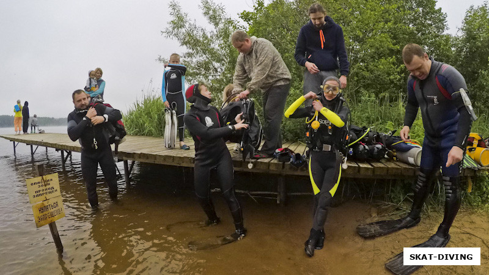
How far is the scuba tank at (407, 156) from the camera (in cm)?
379.8
